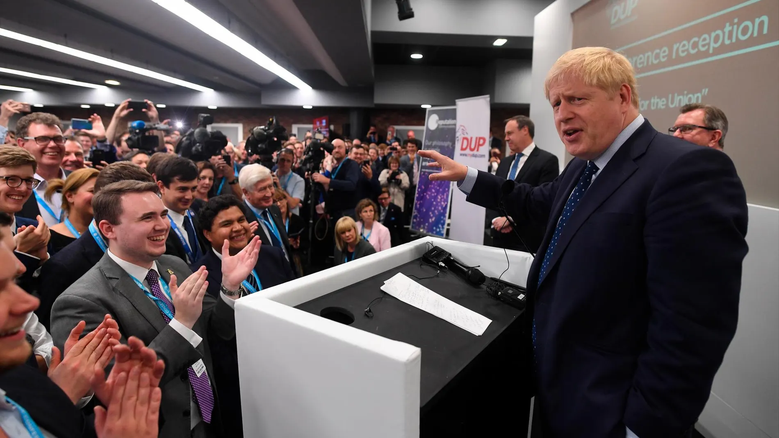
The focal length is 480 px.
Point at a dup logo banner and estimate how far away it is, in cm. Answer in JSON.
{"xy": [470, 158], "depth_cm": 386.4}
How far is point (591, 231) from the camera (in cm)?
124.7
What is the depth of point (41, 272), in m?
1.683
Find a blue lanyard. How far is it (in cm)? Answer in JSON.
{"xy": [184, 240], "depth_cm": 233.4}
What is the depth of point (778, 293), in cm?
195.9
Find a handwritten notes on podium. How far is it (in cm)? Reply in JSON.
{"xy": [435, 304], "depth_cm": 140.9}
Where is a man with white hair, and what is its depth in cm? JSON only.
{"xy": [264, 207], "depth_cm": 271.9}
